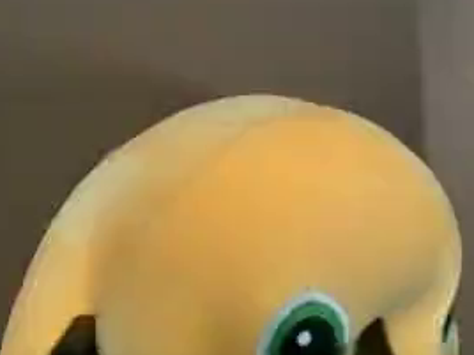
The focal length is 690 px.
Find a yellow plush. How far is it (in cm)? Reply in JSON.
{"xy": [234, 244], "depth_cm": 12.7}
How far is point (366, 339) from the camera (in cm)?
13.4
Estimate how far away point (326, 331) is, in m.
0.129
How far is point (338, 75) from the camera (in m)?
0.220
